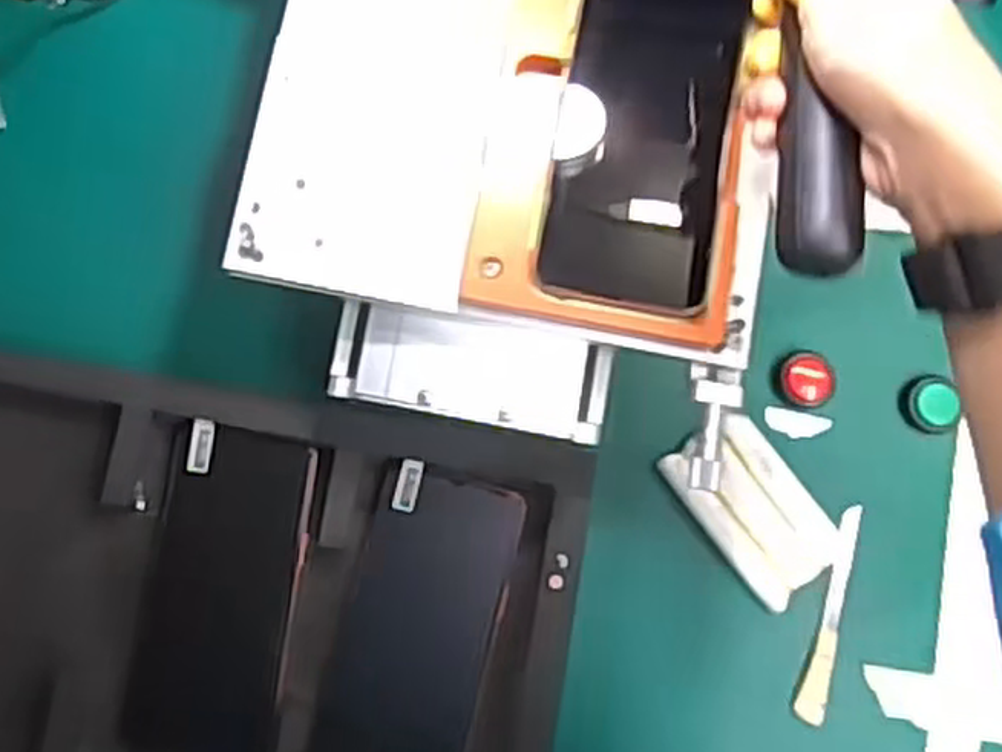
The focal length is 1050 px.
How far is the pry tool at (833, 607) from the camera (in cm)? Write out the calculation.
Edges: (854, 506), (805, 725)
Physical size across the view ≈ 12.1 cm
Apparent size = √((854 - 805)² + (725 - 506)²) = 224 px
Depth = focal length · physical size / apparent size = 1050 · 12.1 / 224 = 56.7 cm
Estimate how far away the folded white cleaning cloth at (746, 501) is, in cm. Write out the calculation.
Edges: (694, 434), (811, 583)
Physical size across the view ≈ 10.3 cm
Apparent size = √((811 - 694)² + (583 - 434)²) = 189 px
Depth = focal length · physical size / apparent size = 1050 · 10.3 / 189 = 57.2 cm
